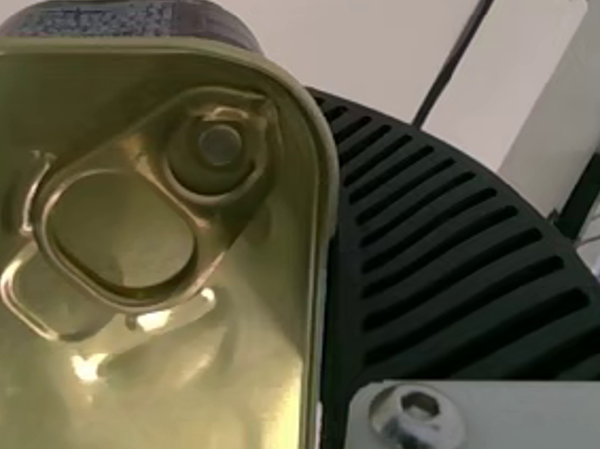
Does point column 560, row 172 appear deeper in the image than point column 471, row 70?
Yes.
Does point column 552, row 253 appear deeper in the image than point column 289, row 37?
No.
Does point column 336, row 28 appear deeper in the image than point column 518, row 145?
No.
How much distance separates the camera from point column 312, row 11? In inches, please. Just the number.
19
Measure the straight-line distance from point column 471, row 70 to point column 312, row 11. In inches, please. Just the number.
12
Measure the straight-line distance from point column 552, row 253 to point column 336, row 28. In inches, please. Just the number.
18
